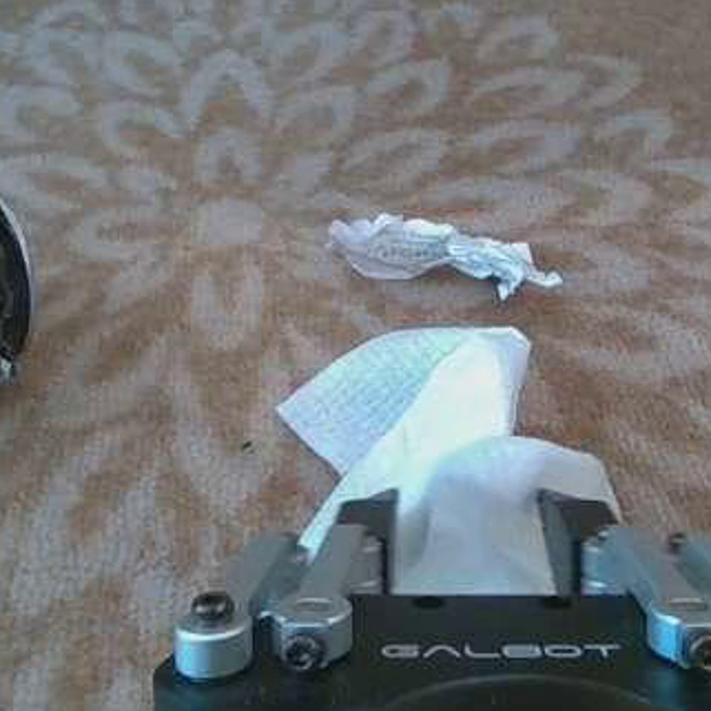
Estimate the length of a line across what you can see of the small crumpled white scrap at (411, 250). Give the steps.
Physical span ≈ 8.9 cm
Edges: (331, 237), (558, 275)
Span in pixels = sqrt((558 - 331)^2 + (275 - 237)^2) = 230 px
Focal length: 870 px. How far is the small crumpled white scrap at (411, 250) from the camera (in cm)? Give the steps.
Distance = focal length * physical span / span in pixels = 870 * 8.9 / 230 = 33.7 cm
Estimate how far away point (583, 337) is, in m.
0.321
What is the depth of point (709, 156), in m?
0.399
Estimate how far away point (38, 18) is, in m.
0.465
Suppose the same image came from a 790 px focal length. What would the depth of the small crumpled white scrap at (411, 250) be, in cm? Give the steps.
Distance = focal length * physical span / span in pixels = 790 * 8.9 / 230 = 30.6 cm
